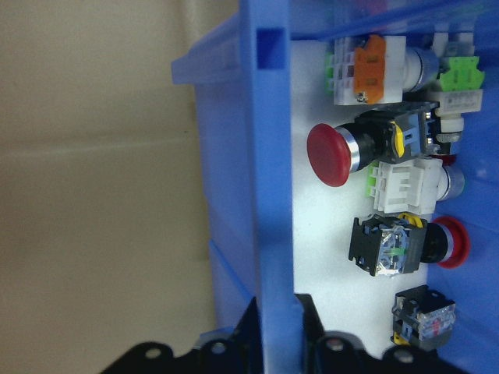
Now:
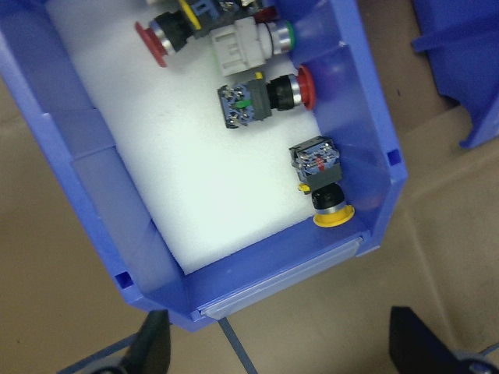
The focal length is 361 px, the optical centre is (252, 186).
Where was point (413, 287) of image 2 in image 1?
out of view
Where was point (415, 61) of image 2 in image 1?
out of view
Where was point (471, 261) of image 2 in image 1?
out of view
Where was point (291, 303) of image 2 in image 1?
out of view
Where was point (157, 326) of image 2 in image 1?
on the gripper
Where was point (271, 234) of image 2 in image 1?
hidden
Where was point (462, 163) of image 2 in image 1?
out of view
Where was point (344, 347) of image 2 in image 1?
out of view
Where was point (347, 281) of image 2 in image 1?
out of view
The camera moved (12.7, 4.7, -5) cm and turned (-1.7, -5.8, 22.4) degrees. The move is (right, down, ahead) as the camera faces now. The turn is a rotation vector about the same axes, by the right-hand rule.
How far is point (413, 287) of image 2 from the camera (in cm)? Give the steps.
Match in image 1: out of view, so can't triangulate
Depth ≈ 41.6 cm
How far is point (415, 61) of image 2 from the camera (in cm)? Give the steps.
Match in image 1: out of view, so can't triangulate
Depth ≈ 36.5 cm
